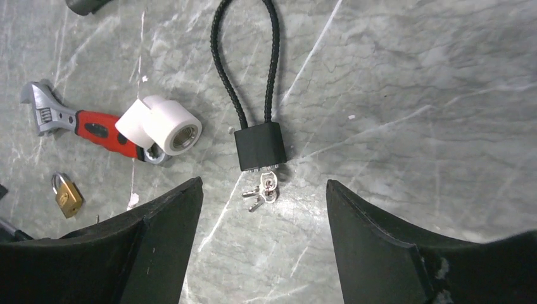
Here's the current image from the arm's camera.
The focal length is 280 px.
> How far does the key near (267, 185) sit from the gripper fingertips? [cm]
6.0 cm
